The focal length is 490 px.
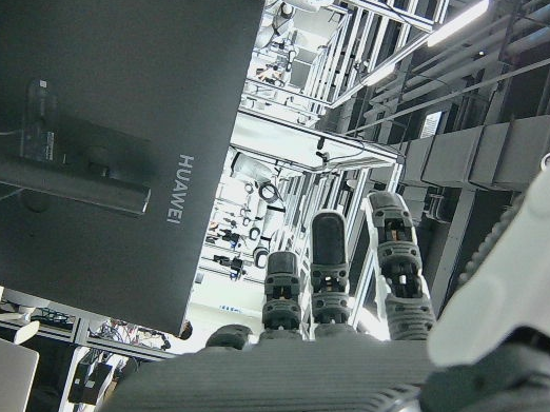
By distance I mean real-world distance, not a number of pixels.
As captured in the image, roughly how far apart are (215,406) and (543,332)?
5.9cm

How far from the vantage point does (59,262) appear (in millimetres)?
750

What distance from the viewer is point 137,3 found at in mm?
588

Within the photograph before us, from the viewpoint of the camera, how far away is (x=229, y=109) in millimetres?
631

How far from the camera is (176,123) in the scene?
25.19 inches

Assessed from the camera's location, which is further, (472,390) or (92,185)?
(92,185)

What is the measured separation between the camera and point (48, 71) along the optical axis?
625 mm

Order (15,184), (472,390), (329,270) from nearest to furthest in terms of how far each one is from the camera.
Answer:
1. (472,390)
2. (329,270)
3. (15,184)

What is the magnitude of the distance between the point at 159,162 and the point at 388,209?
0.499 meters

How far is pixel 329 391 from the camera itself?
3.73 inches

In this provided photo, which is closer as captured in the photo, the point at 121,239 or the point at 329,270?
the point at 329,270

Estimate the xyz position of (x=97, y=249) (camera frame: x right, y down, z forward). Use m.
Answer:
(-0.261, 0.064, 0.731)

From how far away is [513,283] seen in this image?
0.278ft

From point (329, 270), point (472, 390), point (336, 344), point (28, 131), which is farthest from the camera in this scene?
point (28, 131)

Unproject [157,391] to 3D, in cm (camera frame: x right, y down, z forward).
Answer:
(-2.3, 3.6, 9.5)

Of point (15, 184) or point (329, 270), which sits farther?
point (15, 184)

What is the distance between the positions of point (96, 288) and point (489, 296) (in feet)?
2.482

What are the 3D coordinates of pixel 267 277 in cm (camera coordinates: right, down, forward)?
(-0.3, 3.2, 21.7)

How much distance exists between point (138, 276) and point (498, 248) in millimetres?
708

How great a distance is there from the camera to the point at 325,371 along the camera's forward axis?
102 mm

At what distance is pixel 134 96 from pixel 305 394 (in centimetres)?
59.2

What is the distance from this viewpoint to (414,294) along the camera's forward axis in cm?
19.0

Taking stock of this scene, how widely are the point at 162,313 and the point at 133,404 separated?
71.9 centimetres
